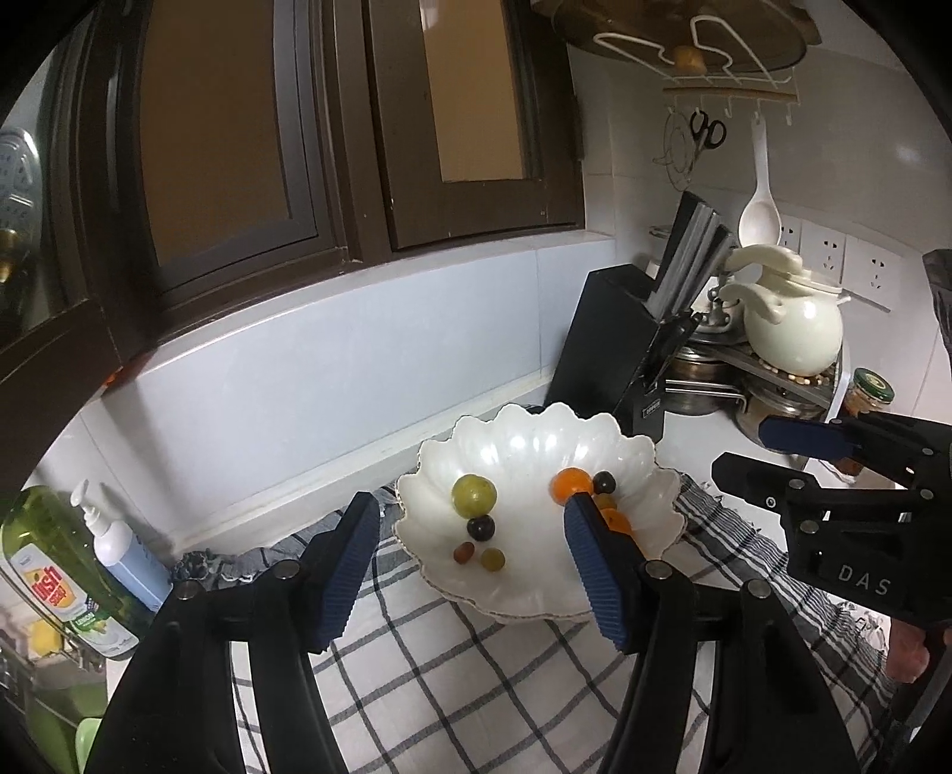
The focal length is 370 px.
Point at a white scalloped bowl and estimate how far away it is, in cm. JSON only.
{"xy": [517, 450], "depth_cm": 44.8}
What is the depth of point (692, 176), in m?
0.413
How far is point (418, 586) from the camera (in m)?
0.328
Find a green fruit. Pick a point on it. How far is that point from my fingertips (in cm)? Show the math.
Where the fingertips would meet: pixel (471, 500), depth ~ 13.1 cm
Green fruit: pixel (474, 493), depth ~ 36.9 cm
Ahead = object depth - fingertip depth = 36.9 - 13.1 = 23.8 cm
Right of the fingertips ~ 0.3 cm
Down from the fingertips ~ 5.6 cm
Straight-line distance = sqrt(ahead**2 + right**2 + down**2) = sqrt(23.8**2 + 0.3**2 + 5.6**2) = 24.5 cm
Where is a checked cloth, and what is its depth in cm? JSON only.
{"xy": [424, 683], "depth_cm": 24.1}
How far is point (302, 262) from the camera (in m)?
0.413
